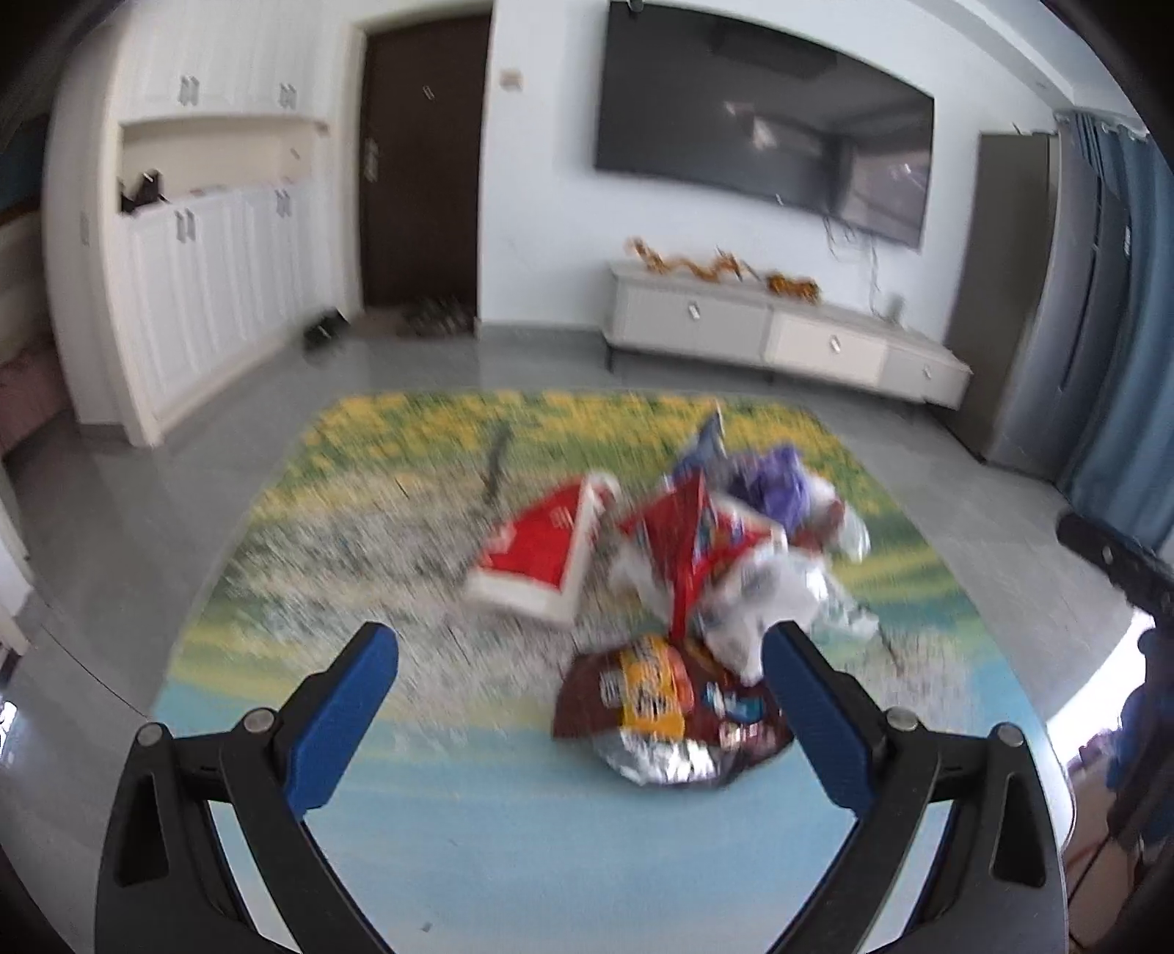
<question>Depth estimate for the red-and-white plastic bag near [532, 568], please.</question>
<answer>Depth: 25.2 cm.</answer>
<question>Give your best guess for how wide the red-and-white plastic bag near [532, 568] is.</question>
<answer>Somewhere near 5.9 cm.</answer>
